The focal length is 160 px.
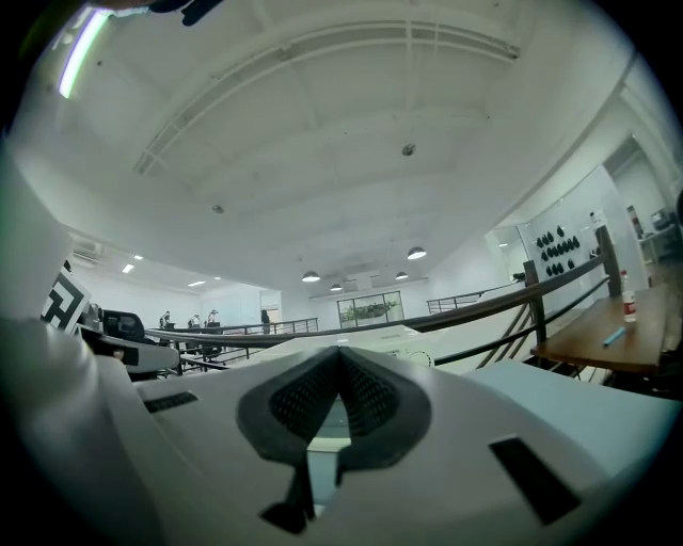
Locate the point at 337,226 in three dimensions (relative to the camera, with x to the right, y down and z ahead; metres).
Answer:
(-0.133, -1.150, 4.068)

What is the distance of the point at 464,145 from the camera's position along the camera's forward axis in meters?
2.14

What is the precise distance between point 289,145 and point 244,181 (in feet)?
3.50

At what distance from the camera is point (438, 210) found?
3795 millimetres

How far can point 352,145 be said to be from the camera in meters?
2.23

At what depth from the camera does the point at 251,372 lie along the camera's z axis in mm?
64

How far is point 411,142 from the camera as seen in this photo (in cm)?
219.7

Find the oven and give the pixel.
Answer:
(396, 335)

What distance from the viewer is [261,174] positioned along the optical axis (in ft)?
7.91

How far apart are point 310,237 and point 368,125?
9.749ft

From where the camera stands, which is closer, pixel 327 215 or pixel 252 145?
pixel 252 145

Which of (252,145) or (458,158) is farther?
(458,158)

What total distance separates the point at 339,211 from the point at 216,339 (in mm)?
3411

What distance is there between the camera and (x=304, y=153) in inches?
88.01

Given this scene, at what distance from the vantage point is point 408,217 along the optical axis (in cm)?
397.4

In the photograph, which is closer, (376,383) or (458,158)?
(376,383)

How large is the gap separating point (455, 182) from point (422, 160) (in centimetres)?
111.1

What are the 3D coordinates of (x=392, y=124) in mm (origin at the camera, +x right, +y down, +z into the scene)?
(748, -2238, 1897)
